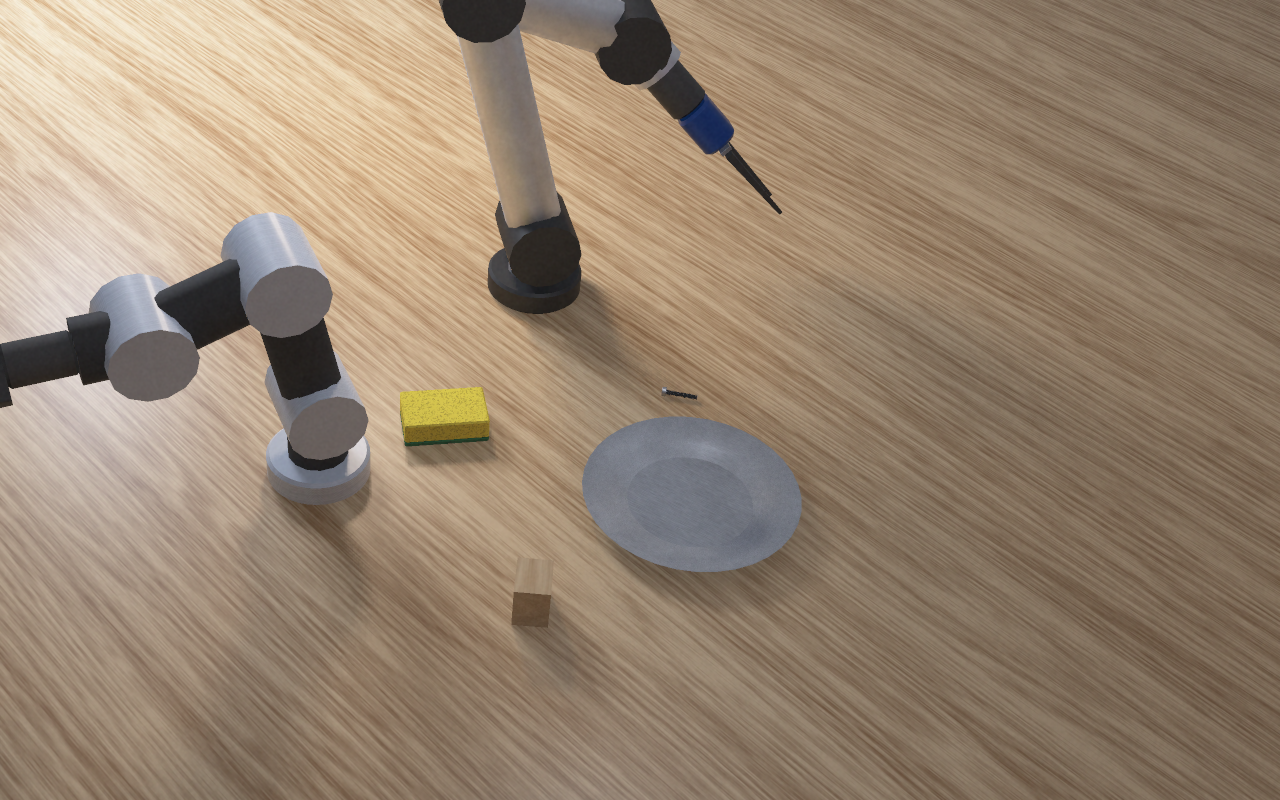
Q1. Is the distance from the camera to point 15,710 greater than the distance to the plate near 691,494? (yes/no)
A1. no

Q2. Determine whether the block near 532,592 is located at a distance greater than 2m from the camera. (yes/no)
A2. no

Q3. Which object lies further away from the lens, point 1258,329 or point 333,485?
A3. point 1258,329

Q4. The sponge near 444,416 is how far from the camera?
A4. 1.90m

Q5. For this image, determine the depth of point 364,387.
A5. 1.97m

